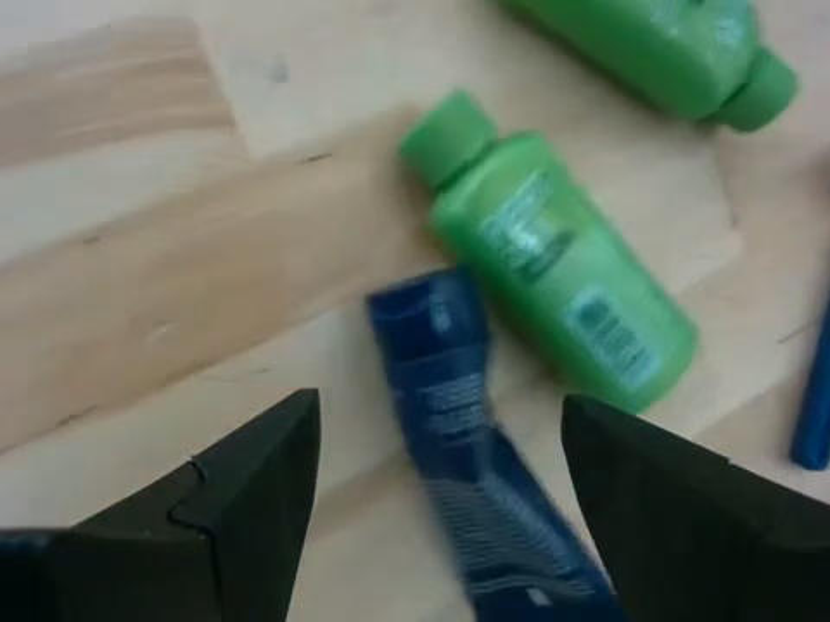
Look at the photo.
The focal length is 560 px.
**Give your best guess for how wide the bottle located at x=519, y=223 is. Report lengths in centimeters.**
3

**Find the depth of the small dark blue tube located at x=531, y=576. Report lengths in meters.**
0.14

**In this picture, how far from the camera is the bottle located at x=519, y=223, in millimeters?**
139

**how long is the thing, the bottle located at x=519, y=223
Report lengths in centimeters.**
10

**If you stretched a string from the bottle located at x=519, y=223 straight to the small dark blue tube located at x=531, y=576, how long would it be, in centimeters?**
9

